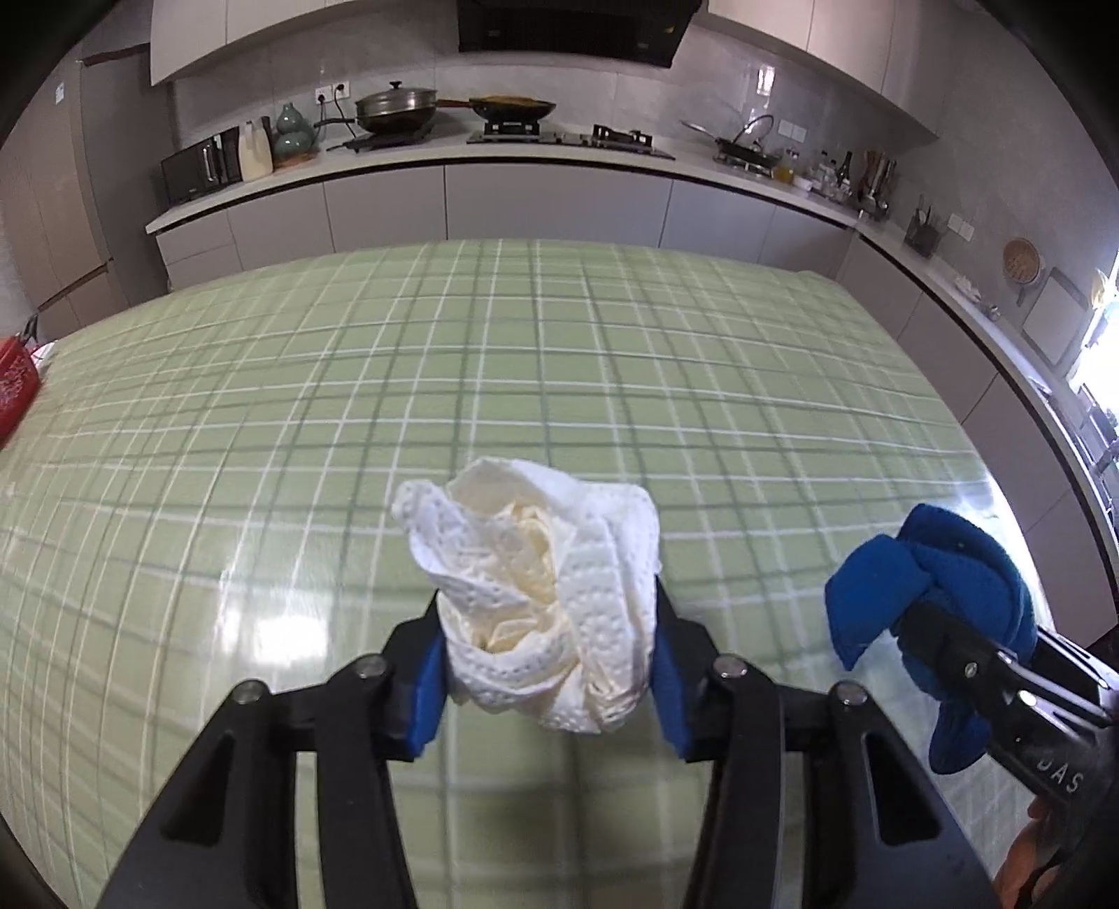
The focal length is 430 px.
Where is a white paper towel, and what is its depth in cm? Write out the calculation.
Location: (542, 563)
Edges: (438, 588), (654, 603)
Size in the image = sqrt((654 - 438)**2 + (603 - 588)**2) = 217 px
Physical size ~ 5.1 cm
Depth = focal length * physical size / size in the image = 430 * 5.1 / 217 = 10.1 cm
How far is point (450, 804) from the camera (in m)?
0.12
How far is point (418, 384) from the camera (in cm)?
25.2
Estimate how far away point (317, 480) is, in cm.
20.5
